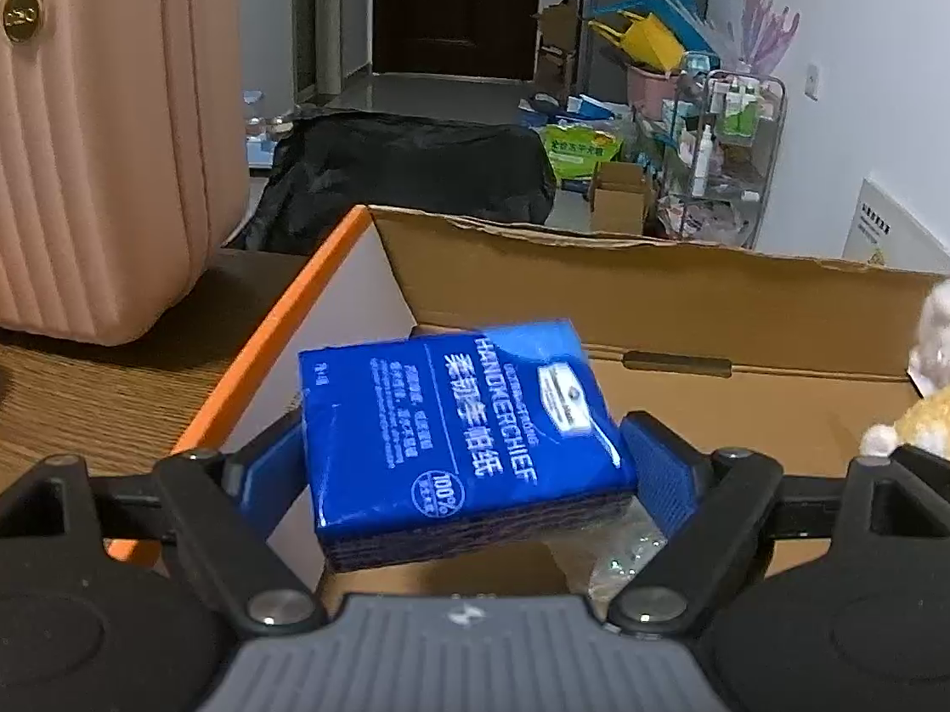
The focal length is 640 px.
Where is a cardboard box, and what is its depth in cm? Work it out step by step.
Location: (621, 191)
Edges: (590, 198), (651, 198)
Size in pixels = 651 - 590 = 61 px
True size: about 19.1 cm
Depth = focal length * true size / size in pixels = 640 * 19.1 / 61 = 200.4 cm
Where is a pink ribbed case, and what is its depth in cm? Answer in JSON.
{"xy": [54, 179], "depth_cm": 23.3}
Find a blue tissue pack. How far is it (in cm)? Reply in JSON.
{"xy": [441, 443], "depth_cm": 13.2}
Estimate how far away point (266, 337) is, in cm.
19.6
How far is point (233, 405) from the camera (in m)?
0.171
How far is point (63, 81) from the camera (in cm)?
21.2
